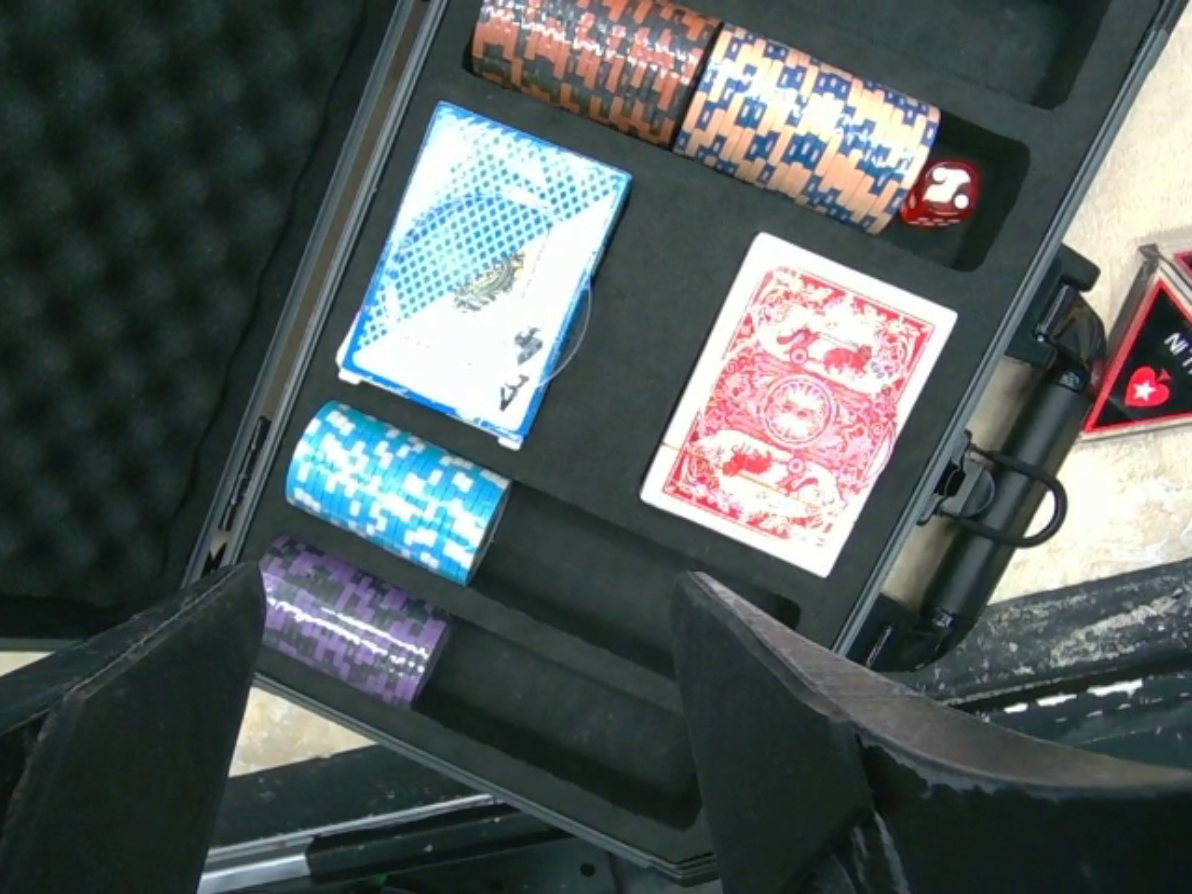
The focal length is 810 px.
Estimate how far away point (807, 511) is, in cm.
25.1
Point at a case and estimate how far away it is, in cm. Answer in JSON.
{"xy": [53, 196], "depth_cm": 23.4}
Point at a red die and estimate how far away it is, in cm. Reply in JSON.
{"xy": [941, 200], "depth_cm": 24.9}
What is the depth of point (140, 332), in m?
0.262
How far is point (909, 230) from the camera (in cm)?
25.9
